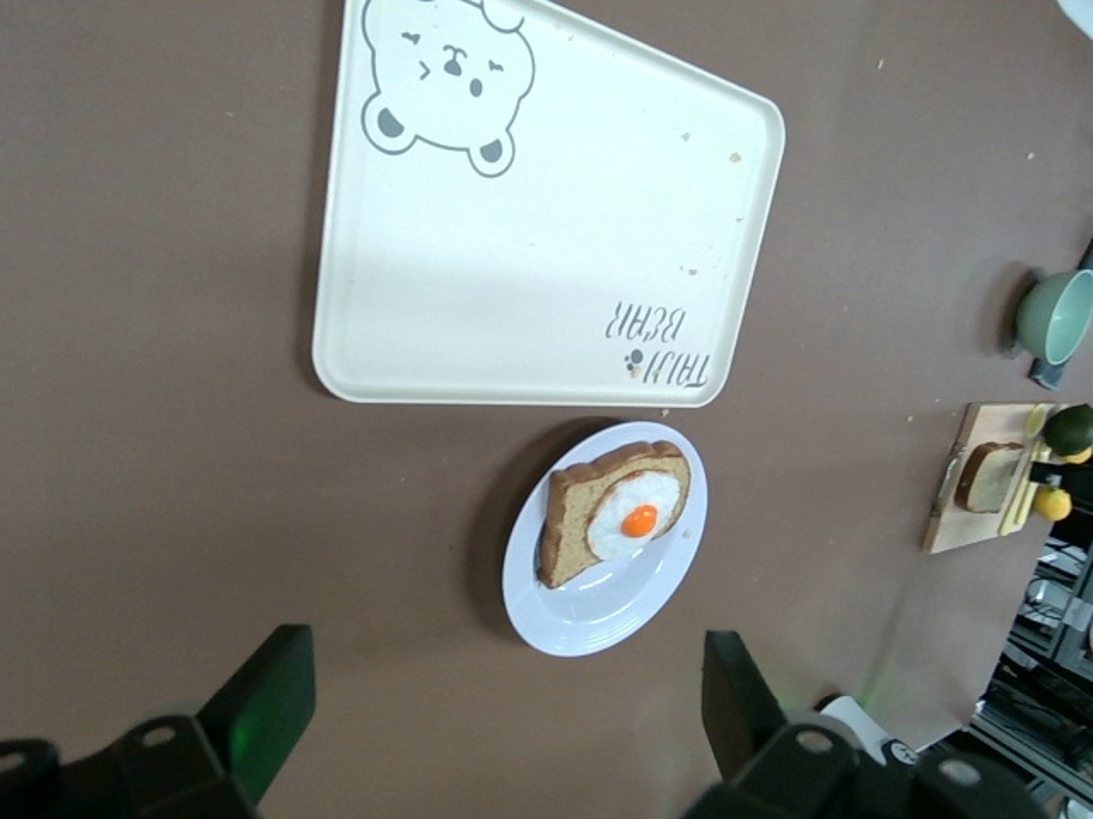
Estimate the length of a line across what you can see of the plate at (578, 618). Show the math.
Real size ≈ 21.7 cm
Opposite edges: (535, 647), (673, 430)
Size in pixels = sqrt((673 - 535)^2 + (647 - 430)^2) = 257 px
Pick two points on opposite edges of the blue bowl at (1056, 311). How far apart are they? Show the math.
Real size ≈ 12.7 cm
Opposite edges: (1054, 275), (1054, 364)
Size in pixels = 364 - 275 = 89 px
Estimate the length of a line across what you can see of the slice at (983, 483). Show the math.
Real size ≈ 11.3 cm
Opposite edges: (973, 512), (999, 444)
Size in pixels = sqrt((999 - 973)^2 + (512 - 444)^2) = 73 px
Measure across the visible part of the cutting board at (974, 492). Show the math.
Real size ≈ 24.1 cm
Opposite edges: (953, 547), (1010, 402)
Size in pixels = sqrt((1010 - 953)^2 + (547 - 402)^2) = 156 px
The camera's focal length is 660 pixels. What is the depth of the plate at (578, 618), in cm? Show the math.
Distance from the camera = focal length * real size / size in pixels = 660 * 21.7 / 257 = 55.7 cm
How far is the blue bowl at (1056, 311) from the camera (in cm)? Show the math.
Distance from the camera = focal length * real size / size in pixels = 660 * 12.7 / 89 = 94.2 cm
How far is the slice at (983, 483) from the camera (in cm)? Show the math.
Distance from the camera = focal length * real size / size in pixels = 660 * 11.3 / 73 = 102.2 cm
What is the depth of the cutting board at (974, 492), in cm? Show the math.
Distance from the camera = focal length * real size / size in pixels = 660 * 24.1 / 156 = 102.0 cm
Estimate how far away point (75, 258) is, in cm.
33.1
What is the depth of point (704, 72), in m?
0.495
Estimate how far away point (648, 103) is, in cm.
48.6
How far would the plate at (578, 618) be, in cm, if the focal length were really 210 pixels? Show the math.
Distance from the camera = focal length * real size / size in pixels = 210 * 21.7 / 257 = 17.7 cm
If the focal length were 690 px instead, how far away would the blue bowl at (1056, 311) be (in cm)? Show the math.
Distance from the camera = focal length * real size / size in pixels = 690 * 12.7 / 89 = 98.5 cm
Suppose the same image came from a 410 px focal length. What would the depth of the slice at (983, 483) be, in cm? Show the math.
Distance from the camera = focal length * real size / size in pixels = 410 * 11.3 / 73 = 63.5 cm
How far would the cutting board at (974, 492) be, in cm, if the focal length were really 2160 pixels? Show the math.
Distance from the camera = focal length * real size / size in pixels = 2160 * 24.1 / 156 = 333.7 cm
